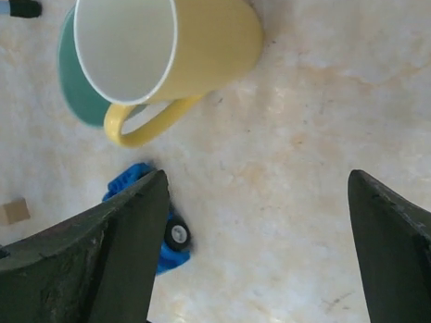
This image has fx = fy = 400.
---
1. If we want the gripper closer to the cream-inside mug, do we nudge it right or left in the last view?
Left
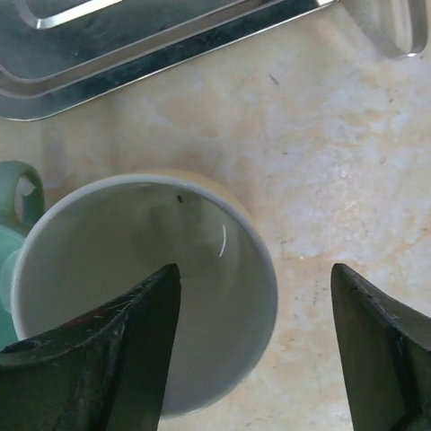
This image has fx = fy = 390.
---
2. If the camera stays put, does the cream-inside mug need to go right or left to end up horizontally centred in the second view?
Right
